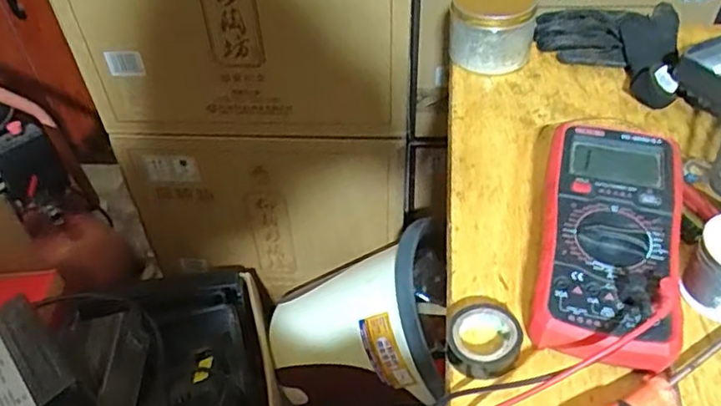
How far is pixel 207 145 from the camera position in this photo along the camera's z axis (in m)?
0.766

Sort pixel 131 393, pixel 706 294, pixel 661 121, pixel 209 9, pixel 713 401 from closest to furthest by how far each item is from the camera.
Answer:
pixel 713 401, pixel 706 294, pixel 661 121, pixel 209 9, pixel 131 393

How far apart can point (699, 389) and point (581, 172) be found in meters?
0.159

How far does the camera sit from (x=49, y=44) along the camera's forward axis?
1.060 m

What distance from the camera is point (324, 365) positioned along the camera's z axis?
0.800 metres

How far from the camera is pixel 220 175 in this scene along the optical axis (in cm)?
80.3

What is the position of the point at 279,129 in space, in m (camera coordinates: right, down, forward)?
(-0.099, -0.091, 0.746)

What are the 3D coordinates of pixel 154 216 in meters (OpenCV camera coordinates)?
(-0.297, 0.020, 0.873)

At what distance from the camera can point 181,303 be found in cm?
83.3

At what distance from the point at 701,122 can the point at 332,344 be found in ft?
1.618

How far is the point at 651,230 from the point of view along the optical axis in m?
0.400

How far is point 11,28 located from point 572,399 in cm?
109.1

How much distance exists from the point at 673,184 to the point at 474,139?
0.568ft

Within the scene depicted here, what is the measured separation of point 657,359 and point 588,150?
0.535 feet

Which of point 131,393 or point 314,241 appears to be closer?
point 131,393

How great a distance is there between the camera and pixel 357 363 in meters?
0.766

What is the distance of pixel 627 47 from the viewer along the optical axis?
60.7cm

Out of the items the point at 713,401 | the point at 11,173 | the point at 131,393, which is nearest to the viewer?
the point at 713,401

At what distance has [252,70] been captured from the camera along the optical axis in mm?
687

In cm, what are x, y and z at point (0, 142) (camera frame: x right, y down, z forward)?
(-50.0, -8.4, 84.1)

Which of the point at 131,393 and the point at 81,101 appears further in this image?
the point at 81,101

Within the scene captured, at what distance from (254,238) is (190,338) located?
178 millimetres
